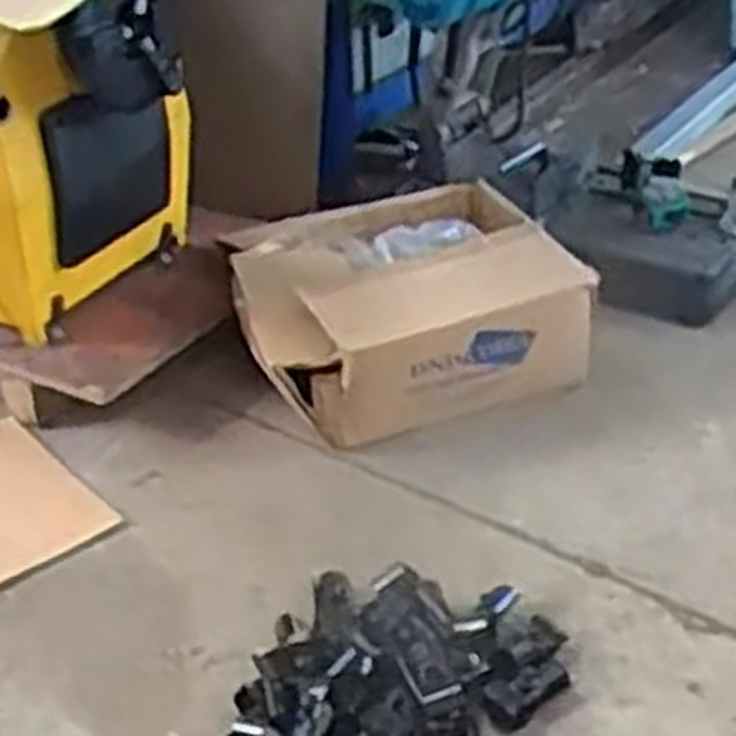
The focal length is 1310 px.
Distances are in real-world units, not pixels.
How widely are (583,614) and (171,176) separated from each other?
27.35 inches

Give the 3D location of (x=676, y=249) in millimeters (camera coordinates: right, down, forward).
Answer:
(382, -146, 1671)

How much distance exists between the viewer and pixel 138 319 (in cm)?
150.2

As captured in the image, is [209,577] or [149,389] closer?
[209,577]

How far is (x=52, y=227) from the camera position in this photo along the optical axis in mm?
1471

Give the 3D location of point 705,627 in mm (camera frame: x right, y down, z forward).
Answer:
(302, 233, 1195)

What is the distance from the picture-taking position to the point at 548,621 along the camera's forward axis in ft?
3.807

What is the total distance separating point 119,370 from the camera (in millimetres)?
1498

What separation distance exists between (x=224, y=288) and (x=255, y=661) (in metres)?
0.533

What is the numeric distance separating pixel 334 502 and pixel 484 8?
734mm

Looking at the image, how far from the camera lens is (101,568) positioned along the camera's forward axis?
4.229 ft

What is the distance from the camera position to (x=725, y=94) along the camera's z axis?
2086mm

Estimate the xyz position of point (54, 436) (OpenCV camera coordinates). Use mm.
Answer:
(-359, 78, 1471)

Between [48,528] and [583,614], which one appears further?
[48,528]

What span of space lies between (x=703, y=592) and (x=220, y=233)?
32.01 inches

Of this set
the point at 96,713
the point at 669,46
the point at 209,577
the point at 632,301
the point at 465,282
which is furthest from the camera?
the point at 669,46

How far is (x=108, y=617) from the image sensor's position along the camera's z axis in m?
1.221

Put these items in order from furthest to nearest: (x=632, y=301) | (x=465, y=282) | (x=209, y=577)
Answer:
1. (x=632, y=301)
2. (x=465, y=282)
3. (x=209, y=577)

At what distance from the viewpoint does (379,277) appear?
143.9 cm

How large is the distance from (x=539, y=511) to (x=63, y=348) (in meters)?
0.573

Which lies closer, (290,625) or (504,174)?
(290,625)

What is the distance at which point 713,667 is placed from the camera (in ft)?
3.775

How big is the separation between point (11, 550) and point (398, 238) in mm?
545
